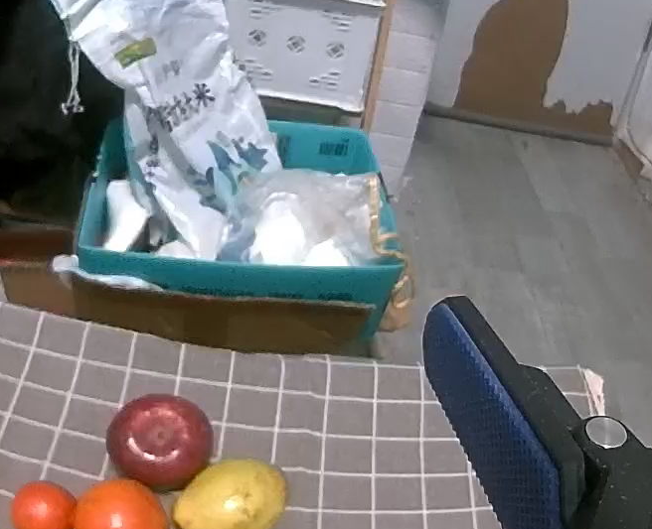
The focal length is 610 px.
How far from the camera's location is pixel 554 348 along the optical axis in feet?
3.73

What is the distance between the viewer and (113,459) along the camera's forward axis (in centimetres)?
38.1

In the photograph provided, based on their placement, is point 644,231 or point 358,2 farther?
point 644,231

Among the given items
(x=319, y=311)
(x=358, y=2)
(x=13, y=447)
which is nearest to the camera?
(x=13, y=447)

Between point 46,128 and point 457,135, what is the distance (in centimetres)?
127.9

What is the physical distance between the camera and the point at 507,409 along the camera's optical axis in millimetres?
90

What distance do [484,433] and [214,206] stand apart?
61.2 cm

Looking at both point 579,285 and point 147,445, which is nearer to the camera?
point 147,445

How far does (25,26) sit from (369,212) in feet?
1.52

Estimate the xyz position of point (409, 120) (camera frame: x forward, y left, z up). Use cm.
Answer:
(124.4, -17.9, 29.1)

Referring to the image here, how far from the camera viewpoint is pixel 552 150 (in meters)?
1.74

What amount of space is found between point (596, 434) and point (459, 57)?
171.8 cm

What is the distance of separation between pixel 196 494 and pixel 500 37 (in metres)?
1.57

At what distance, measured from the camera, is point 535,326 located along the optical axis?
1.18m

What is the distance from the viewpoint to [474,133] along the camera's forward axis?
1.74m

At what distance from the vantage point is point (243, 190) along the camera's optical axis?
661 millimetres

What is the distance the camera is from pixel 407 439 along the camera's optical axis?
0.49m

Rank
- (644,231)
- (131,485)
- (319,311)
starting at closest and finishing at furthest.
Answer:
(131,485) < (319,311) < (644,231)

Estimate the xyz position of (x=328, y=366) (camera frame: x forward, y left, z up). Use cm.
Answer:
(50.4, -0.4, -8.5)

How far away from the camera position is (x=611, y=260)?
1383 mm

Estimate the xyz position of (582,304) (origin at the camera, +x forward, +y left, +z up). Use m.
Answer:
(1.250, -0.558, -0.106)

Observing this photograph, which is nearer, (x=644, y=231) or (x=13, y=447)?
(x=13, y=447)

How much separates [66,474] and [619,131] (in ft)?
6.18
